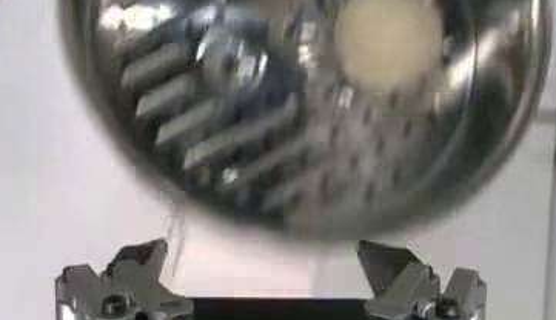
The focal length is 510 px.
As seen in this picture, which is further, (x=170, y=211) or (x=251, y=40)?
(x=170, y=211)

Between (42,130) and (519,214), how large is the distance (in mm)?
484

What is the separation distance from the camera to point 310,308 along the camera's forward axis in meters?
0.164

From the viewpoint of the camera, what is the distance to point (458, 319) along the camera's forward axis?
0.155 metres

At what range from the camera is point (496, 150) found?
0.301m

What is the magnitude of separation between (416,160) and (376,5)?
0.110m

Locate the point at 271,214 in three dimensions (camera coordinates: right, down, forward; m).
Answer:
(-0.005, 0.036, 0.342)

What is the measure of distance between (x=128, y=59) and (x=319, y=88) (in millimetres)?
134

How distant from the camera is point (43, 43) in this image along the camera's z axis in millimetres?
466

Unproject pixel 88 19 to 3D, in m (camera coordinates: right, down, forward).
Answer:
(-0.122, -0.090, 0.310)

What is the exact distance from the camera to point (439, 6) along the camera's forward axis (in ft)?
1.258

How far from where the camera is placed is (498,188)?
0.540m

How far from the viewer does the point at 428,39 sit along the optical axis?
13.02 inches

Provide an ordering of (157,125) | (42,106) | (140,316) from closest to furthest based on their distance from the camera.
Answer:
(140,316), (157,125), (42,106)

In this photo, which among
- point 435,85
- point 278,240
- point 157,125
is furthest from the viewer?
point 435,85

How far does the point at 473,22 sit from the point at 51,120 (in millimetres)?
370

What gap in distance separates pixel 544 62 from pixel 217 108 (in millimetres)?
205

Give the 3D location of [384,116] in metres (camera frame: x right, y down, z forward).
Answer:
(0.075, -0.032, 0.365)

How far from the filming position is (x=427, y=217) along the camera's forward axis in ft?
0.944

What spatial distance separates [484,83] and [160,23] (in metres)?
0.224

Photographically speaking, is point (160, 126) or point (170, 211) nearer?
point (160, 126)

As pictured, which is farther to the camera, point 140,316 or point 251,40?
point 251,40

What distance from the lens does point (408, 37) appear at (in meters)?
0.325
